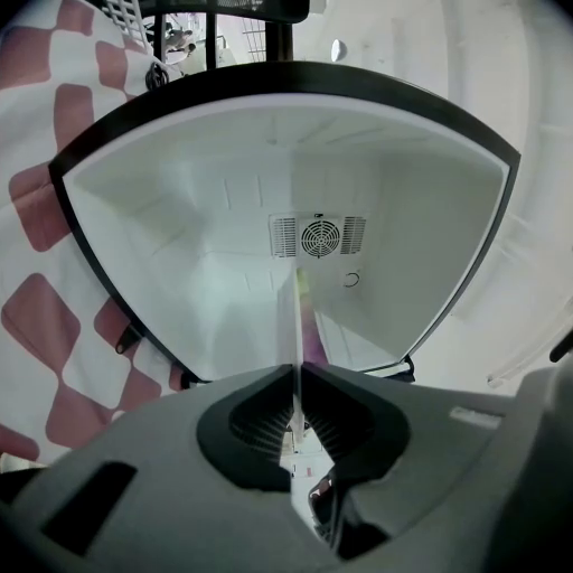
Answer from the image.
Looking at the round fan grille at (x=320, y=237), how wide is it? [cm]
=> Measured across, the round fan grille at (x=320, y=237) comes to 8 centimeters.
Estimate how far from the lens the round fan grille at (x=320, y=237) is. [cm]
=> The camera is separated from the round fan grille at (x=320, y=237) by 36 centimeters.
